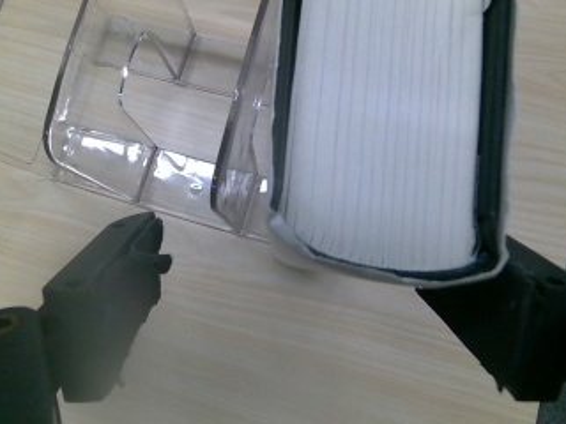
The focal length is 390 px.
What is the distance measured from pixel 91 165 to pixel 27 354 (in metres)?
0.266

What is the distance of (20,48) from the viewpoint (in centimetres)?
30.2

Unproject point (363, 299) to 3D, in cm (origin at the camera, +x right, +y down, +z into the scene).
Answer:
(5.6, 6.1, 27.3)

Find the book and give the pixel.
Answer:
(381, 133)

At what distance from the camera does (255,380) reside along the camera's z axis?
0.874ft

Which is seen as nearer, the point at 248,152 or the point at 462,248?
the point at 462,248

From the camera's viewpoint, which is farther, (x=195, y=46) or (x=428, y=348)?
(x=195, y=46)

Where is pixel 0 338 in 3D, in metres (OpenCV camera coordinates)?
(-0.043, 0.019, 0.056)

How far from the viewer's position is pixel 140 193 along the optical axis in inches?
11.19

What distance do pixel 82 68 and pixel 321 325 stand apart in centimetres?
27.4

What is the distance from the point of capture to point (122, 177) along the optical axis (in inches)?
11.26

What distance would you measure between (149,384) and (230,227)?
0.126 m

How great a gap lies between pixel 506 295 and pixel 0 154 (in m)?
0.349

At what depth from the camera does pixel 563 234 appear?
10.83 inches

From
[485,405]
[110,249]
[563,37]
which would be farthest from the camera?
[563,37]

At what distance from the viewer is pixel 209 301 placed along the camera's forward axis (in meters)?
0.274

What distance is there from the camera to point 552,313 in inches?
2.73

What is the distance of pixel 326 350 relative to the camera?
26.9 cm
